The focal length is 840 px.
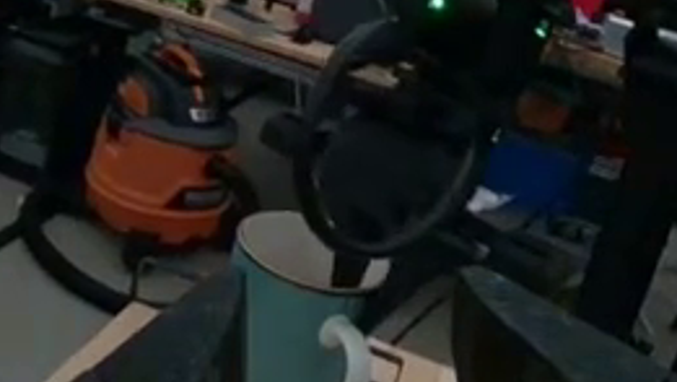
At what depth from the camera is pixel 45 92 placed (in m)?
2.785

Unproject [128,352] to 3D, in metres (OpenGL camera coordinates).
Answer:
(-0.020, -0.015, -0.080)

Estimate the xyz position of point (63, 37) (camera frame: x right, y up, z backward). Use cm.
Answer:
(-94.2, 52.4, -280.7)

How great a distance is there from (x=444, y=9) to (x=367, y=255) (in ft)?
0.440

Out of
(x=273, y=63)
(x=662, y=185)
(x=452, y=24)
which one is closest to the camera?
(x=452, y=24)

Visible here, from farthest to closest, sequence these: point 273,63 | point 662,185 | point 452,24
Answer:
point 273,63
point 662,185
point 452,24

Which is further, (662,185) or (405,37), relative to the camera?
(662,185)

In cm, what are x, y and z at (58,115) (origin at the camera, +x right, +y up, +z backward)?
(-95.2, 25.5, -279.1)

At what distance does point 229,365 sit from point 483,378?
0.029 metres

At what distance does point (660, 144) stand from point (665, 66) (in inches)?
2.30

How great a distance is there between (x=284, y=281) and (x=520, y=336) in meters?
0.373

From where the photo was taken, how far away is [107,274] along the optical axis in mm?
2531

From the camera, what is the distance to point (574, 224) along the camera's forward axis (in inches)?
119.57

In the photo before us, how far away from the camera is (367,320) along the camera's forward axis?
1.576 feet

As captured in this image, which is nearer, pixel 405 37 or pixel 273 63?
pixel 405 37

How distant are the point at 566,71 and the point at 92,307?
1.682 meters

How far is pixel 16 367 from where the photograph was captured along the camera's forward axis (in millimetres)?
2034

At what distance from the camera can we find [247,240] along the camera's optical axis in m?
0.486

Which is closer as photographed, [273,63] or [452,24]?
[452,24]

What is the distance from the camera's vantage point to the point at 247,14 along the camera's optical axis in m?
3.076

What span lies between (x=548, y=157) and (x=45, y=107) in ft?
5.690

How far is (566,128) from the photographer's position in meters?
2.955

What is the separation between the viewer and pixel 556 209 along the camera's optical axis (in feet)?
9.885
